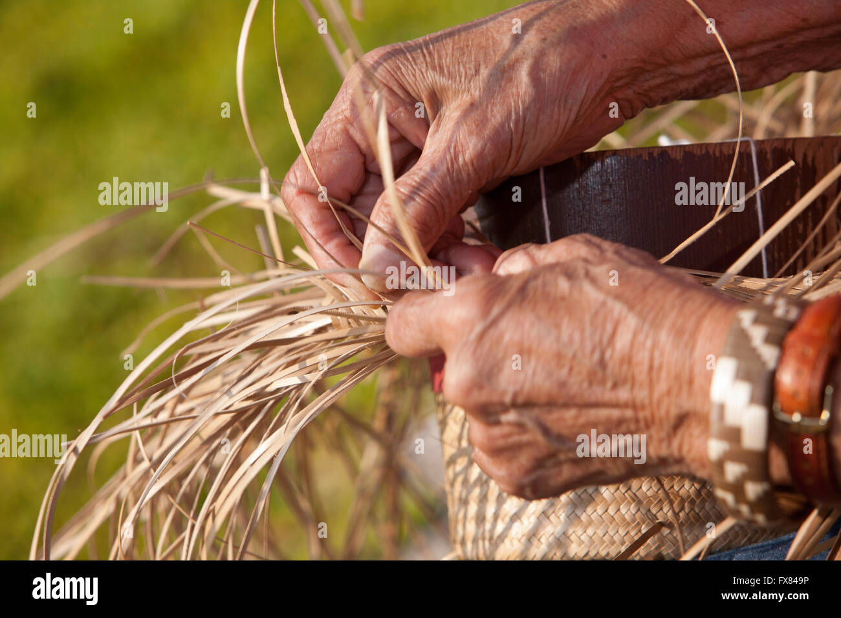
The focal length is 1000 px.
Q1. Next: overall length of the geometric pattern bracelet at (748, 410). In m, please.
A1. I'd put the geometric pattern bracelet at (748, 410) at 0.070 m.

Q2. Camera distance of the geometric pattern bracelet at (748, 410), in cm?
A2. Its depth is about 31.5 cm.

